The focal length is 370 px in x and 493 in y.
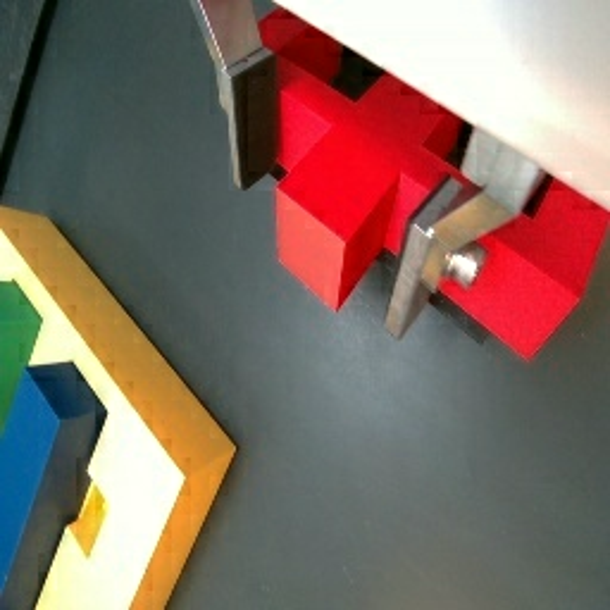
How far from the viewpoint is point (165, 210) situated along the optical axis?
0.890 ft

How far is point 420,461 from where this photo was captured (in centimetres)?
20.0

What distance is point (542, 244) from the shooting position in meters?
0.121

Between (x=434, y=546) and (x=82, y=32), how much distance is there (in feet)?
1.267

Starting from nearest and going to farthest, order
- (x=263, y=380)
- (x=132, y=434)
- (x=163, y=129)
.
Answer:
(x=132, y=434) → (x=263, y=380) → (x=163, y=129)

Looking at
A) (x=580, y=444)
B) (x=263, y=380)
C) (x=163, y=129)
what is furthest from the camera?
(x=163, y=129)

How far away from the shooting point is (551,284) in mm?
116

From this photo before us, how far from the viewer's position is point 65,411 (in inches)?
7.89

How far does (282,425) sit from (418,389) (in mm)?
83

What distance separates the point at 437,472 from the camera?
0.196 metres

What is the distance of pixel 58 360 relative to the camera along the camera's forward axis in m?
0.235

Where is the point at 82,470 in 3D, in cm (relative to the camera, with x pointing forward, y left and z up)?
(22.5, 13.1, -7.4)

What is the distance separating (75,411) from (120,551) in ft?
0.216

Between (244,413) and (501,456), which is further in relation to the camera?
(244,413)

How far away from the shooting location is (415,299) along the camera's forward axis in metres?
0.122

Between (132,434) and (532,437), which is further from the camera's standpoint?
(132,434)

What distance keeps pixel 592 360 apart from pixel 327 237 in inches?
5.46

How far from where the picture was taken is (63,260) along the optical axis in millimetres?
280

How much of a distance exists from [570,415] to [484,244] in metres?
0.098

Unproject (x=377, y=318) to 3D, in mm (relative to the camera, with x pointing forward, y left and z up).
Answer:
(210, -45, -4)

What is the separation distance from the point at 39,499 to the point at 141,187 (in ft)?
0.552

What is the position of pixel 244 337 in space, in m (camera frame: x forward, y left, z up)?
(0.243, 0.035, -0.014)

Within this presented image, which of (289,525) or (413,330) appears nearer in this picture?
(413,330)
